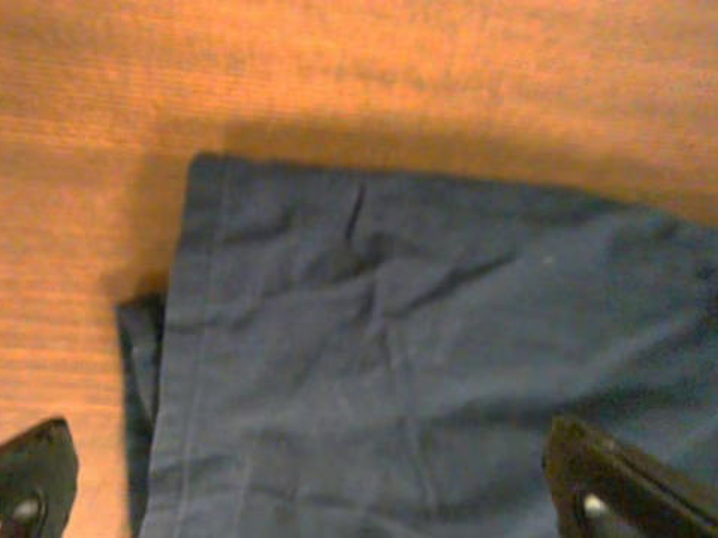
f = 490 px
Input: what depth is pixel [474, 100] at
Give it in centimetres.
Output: 22.1 centimetres
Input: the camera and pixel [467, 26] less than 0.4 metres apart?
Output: yes
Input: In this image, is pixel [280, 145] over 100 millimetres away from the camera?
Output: yes
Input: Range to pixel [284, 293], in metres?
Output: 0.200 metres
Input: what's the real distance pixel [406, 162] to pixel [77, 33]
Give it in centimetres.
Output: 14.4 centimetres
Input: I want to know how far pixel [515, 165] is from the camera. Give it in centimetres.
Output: 22.4 centimetres
